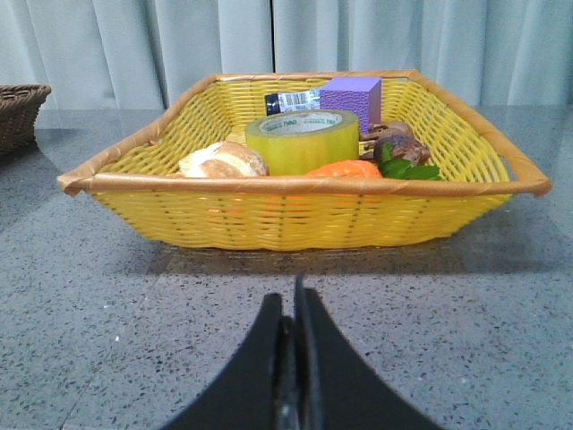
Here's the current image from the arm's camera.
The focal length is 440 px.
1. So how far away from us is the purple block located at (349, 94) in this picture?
506 mm
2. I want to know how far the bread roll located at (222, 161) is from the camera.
339 mm
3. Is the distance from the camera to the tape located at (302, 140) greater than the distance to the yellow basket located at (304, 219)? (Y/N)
Y
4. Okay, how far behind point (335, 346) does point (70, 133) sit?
560 mm
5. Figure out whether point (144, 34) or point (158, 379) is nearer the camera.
point (158, 379)
